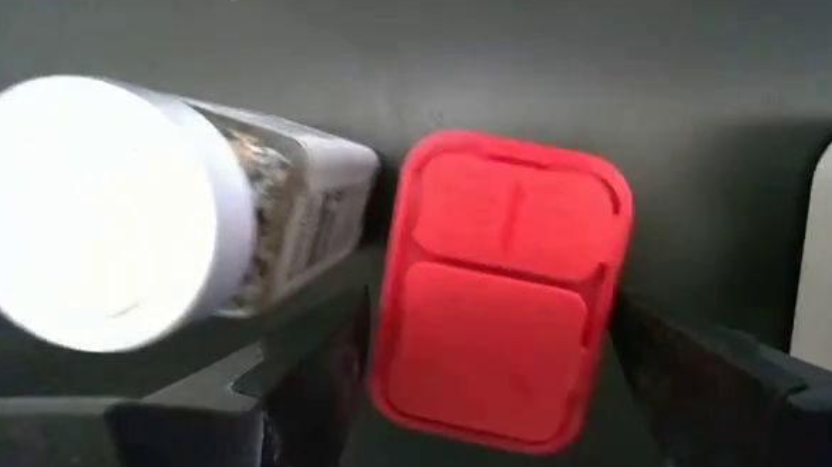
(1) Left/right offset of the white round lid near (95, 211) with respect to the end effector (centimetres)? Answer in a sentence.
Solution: The left-right offset of the white round lid near (95, 211) with respect to the end effector is 7.2 cm left.
